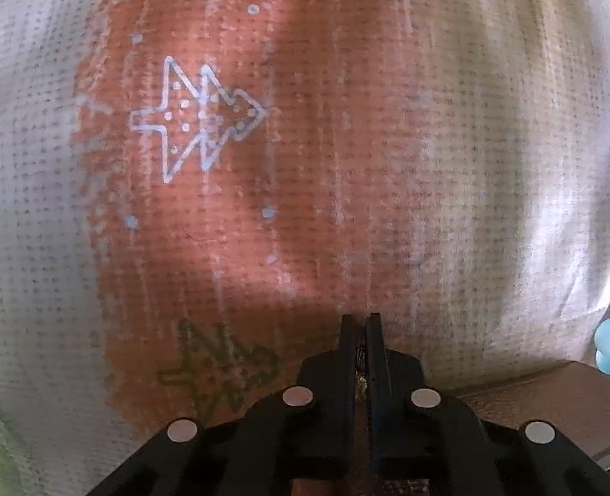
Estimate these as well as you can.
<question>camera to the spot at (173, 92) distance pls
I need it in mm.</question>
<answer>Around 103 millimetres.</answer>
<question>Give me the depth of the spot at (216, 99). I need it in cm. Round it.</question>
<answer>11 centimetres or so.</answer>
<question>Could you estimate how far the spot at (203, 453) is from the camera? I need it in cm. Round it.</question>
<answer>I'd estimate 7 centimetres.</answer>
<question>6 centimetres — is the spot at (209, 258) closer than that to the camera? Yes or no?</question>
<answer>no</answer>
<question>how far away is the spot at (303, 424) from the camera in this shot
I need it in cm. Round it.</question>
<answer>About 7 centimetres.</answer>
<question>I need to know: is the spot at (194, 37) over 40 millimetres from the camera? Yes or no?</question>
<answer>yes</answer>
